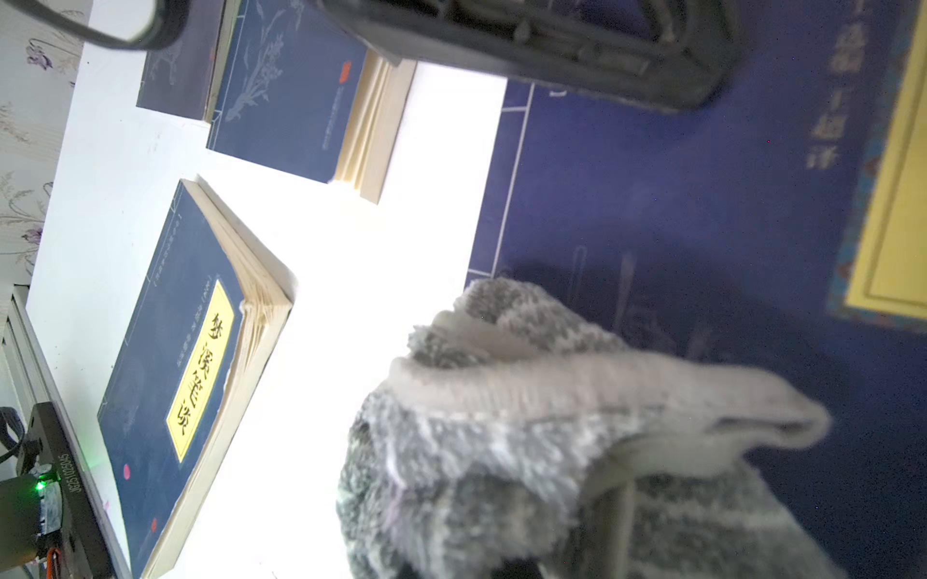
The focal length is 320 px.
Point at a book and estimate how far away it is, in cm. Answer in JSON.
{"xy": [210, 312], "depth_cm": 16.9}
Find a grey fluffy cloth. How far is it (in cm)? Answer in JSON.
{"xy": [500, 491], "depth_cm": 5.4}
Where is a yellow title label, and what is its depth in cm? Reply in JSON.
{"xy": [198, 380], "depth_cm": 17.3}
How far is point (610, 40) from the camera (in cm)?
6.6
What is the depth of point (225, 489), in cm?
17.6
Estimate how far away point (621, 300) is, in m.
0.086
